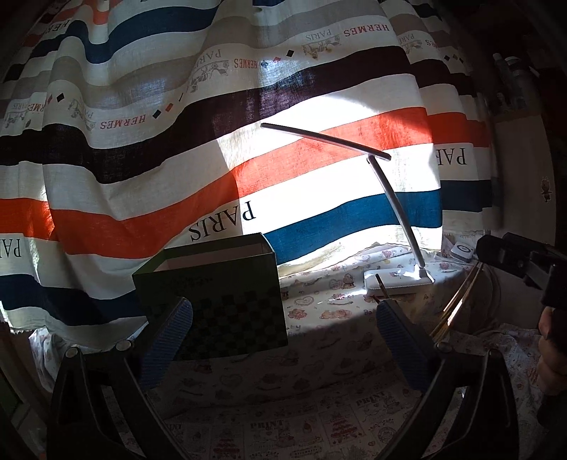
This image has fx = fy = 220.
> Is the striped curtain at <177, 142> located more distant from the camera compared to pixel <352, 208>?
no
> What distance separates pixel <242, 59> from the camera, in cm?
26.0 cm
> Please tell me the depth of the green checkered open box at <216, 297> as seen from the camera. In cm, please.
23.1 cm
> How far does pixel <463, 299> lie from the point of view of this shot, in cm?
25.5 cm
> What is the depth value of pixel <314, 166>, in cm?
36.9 cm
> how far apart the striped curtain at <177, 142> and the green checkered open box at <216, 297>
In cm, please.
20.8 cm
